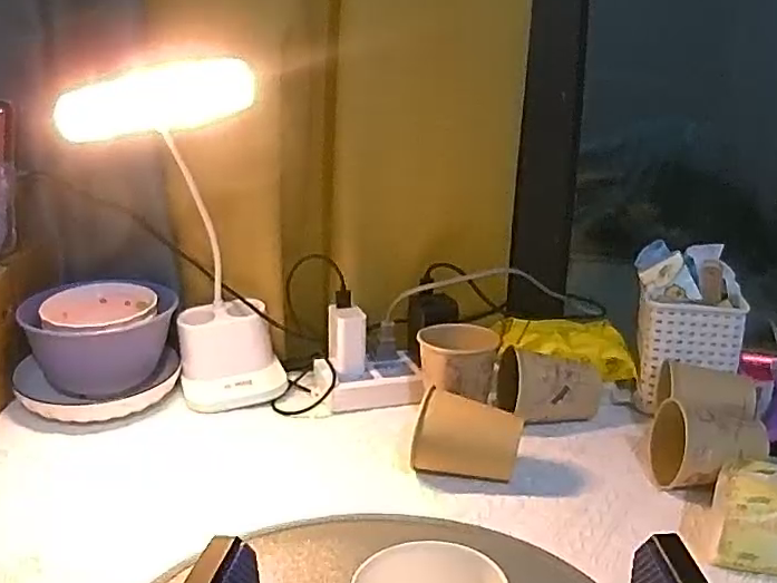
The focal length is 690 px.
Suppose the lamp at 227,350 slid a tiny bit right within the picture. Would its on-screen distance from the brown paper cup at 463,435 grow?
no

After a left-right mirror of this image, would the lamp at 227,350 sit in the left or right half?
right

